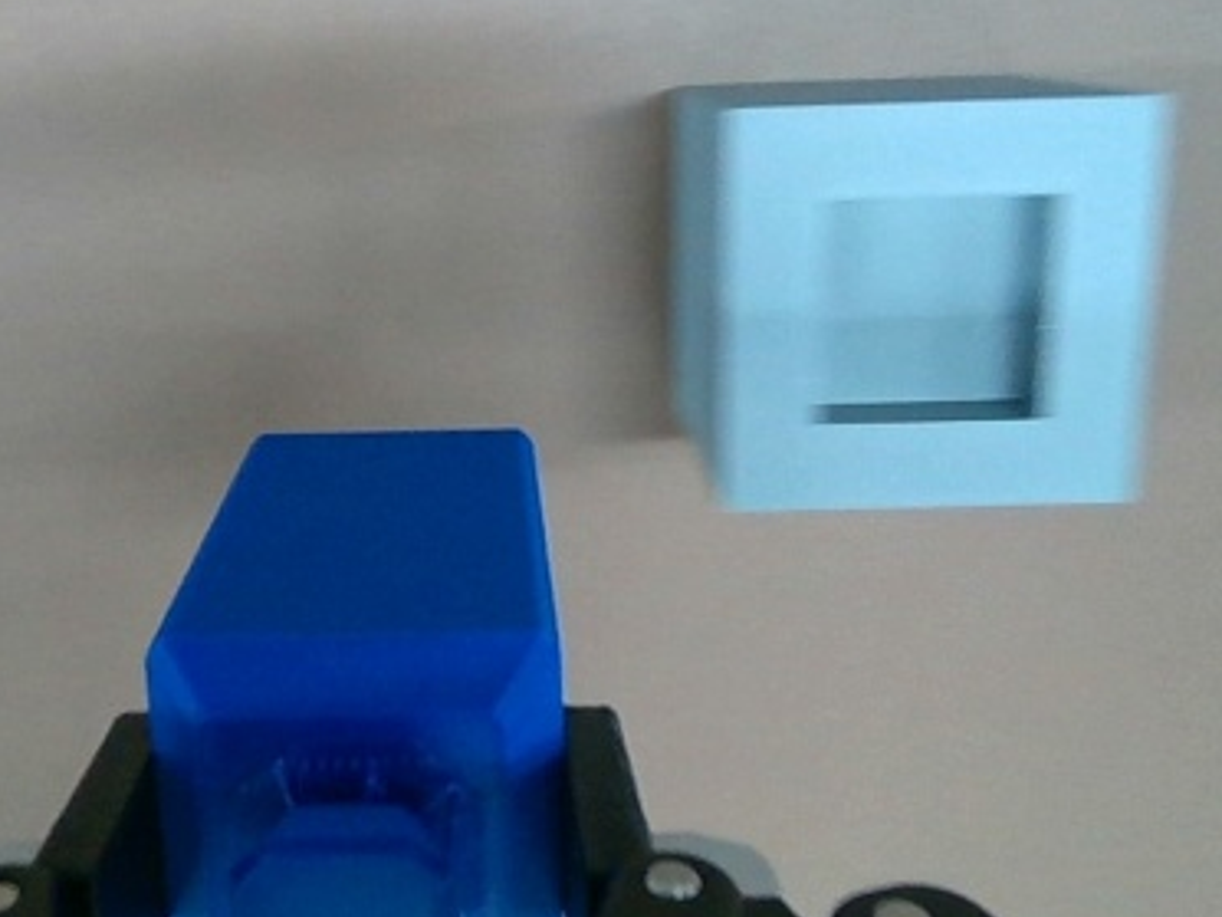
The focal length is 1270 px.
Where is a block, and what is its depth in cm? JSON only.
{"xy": [356, 665], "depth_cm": 13.7}
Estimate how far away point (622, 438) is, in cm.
36.6
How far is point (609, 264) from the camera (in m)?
0.354
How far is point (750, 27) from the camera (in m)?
0.339
